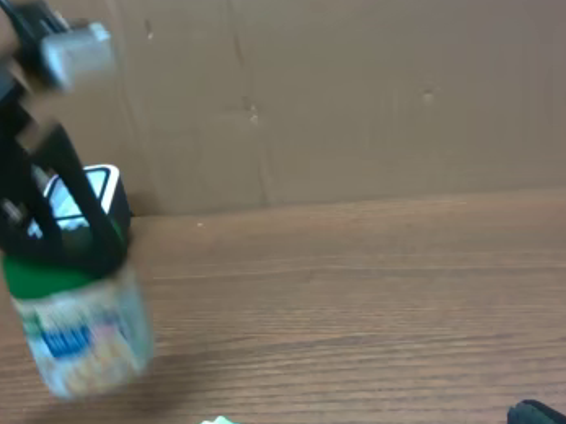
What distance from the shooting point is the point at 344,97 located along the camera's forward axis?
0.590 metres

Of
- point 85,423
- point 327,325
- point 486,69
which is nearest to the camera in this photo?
point 85,423

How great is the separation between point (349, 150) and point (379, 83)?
81 mm

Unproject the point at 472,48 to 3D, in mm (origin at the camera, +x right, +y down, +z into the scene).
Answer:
(190, -165, 548)

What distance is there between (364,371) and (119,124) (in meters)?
0.444

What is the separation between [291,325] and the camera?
1.403 feet

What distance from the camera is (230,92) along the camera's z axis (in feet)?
2.000

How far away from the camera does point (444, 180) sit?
24.00 inches

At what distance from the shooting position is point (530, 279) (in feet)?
1.435

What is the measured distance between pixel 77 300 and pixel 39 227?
1.75 inches

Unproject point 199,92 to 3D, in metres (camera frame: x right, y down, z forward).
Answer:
(-0.097, -0.139, 0.616)

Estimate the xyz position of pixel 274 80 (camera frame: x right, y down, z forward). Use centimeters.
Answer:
(-1.0, -14.6, 59.5)

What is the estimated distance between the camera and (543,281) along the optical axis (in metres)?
0.432

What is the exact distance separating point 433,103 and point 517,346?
0.294 m

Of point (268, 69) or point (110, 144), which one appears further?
point (110, 144)

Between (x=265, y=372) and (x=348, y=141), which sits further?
(x=348, y=141)

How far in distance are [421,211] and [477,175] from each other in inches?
3.05

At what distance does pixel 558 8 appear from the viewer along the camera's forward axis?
521mm

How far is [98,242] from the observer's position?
0.265 metres

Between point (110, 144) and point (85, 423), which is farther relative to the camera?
point (110, 144)

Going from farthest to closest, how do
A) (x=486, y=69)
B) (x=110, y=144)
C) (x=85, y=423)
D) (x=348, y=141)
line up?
1. (x=110, y=144)
2. (x=348, y=141)
3. (x=486, y=69)
4. (x=85, y=423)

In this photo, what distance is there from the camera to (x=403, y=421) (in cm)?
32.2

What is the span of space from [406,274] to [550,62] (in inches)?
10.43
